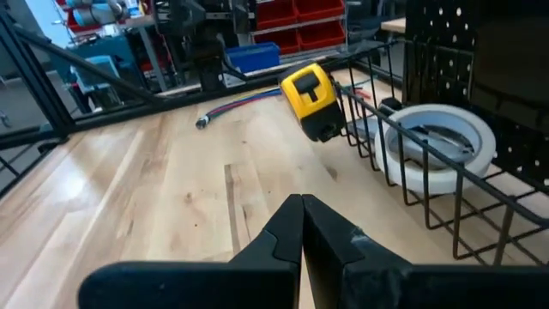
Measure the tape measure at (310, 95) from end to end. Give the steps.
True span ~ 9.1 cm
Edge pixels: (295, 66), (333, 136)
Span in pixels = sqrt((333 - 295)**2 + (136 - 66)**2) = 80 px
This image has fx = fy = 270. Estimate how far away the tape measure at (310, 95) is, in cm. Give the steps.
Depth = focal length * true span / span in pixels = 270 * 9.1 / 80 = 30.7 cm
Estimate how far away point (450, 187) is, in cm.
21.9
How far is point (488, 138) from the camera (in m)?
0.235
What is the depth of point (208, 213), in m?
0.317
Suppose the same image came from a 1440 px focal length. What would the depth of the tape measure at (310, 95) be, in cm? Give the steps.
Depth = focal length * true span / span in pixels = 1440 * 9.1 / 80 = 163.8 cm
